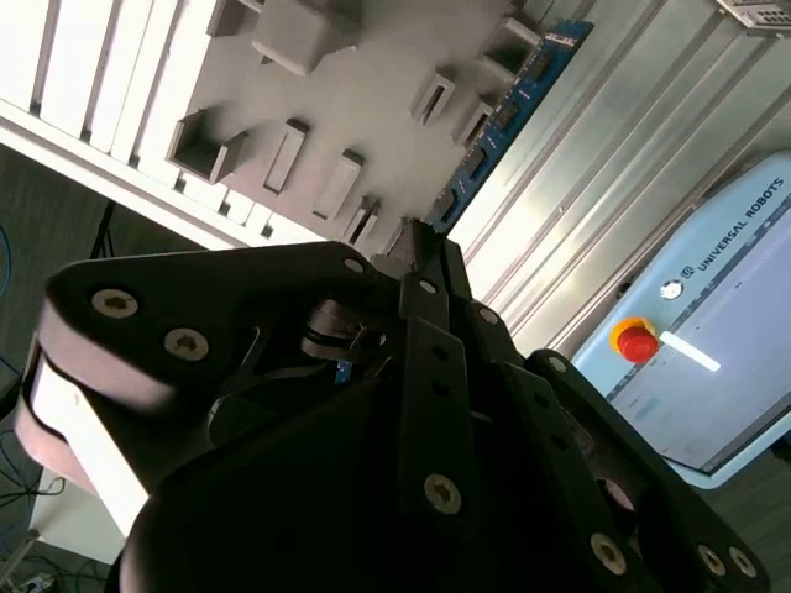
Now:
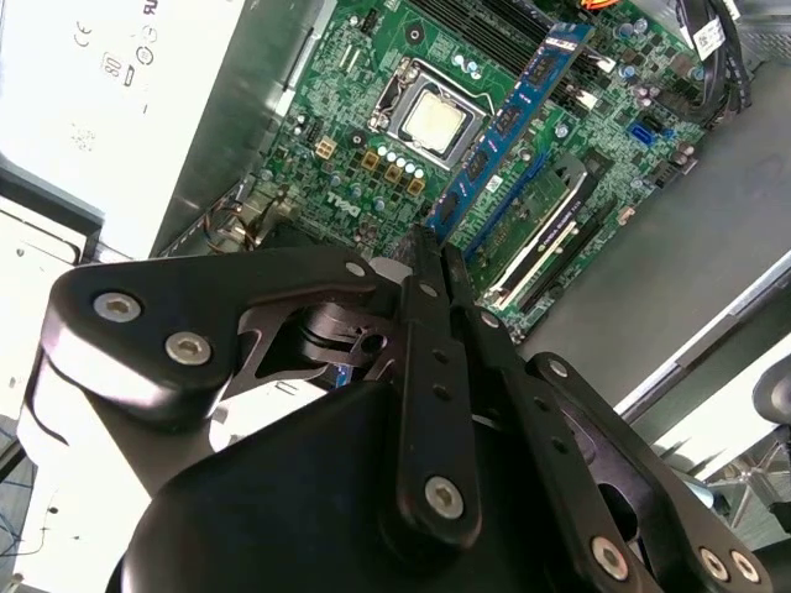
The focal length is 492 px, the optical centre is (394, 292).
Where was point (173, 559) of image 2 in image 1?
on the gripper
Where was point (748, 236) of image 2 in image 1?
out of view
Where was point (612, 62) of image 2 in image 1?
out of view
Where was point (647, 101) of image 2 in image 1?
out of view
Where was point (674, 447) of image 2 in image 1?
out of view
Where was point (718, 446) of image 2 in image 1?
out of view
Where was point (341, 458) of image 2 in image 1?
on the gripper
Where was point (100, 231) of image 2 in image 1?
out of view
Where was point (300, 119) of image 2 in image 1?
out of view
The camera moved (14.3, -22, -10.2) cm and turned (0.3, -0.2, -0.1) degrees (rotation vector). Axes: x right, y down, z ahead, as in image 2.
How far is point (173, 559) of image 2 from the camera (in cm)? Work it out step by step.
In image 1: it moves with the camera, so can't triangulate
Depth by eye ≈ 5.2 cm
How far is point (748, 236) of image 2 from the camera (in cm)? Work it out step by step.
In image 1: out of view, so can't triangulate
Depth by eye ≈ 23.4 cm
